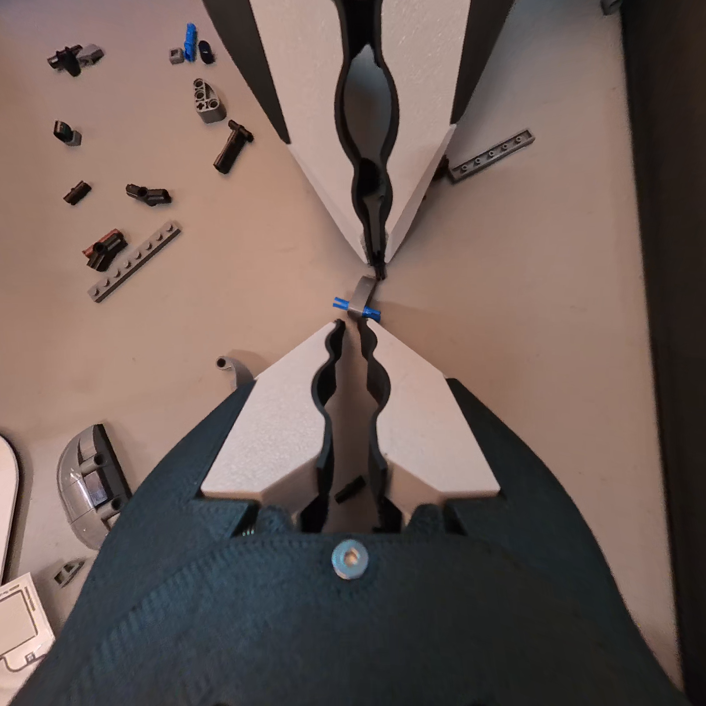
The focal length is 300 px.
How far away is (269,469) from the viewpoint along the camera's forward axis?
0.221 feet

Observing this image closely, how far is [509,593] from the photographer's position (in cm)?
4.5

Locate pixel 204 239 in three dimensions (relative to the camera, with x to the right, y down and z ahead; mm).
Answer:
(-87, -66, 174)

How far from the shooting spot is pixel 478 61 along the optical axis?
9.2 cm

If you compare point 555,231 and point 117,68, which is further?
point 117,68

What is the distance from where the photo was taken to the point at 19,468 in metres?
0.166

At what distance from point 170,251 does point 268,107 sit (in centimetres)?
10.9

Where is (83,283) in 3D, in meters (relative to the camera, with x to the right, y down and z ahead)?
(-0.161, -0.041, 0.177)

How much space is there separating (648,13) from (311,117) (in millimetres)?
197

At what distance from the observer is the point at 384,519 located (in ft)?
0.475

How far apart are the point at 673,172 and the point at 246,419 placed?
217 millimetres

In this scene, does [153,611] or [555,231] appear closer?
[153,611]

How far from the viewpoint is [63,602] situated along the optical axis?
0.505 ft

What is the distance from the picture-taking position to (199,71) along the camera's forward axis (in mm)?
188

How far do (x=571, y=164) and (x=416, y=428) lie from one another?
0.580 ft

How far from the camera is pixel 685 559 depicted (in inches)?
4.94

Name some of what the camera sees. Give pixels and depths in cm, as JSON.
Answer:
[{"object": "grey beam", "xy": [206, 101], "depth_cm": 17.6}, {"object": "long grey plate", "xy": [134, 263], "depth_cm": 17.2}, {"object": "blue pin", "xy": [340, 302], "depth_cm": 15.1}, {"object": "paper sheet", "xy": [19, 619], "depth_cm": 14.7}]

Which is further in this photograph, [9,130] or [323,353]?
[9,130]
